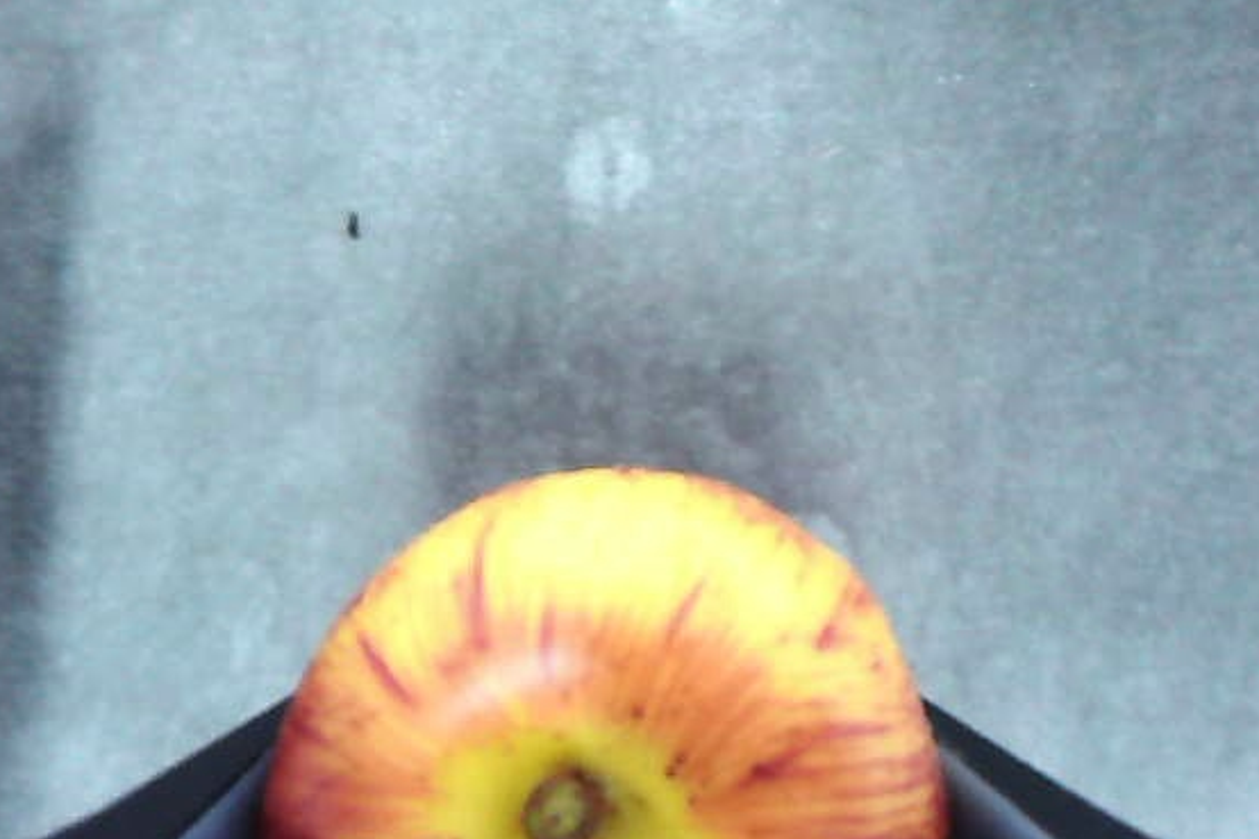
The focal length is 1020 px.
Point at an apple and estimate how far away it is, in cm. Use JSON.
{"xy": [610, 735], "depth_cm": 9.0}
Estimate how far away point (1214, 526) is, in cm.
15.2
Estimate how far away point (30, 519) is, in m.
0.169
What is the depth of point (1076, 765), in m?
0.154
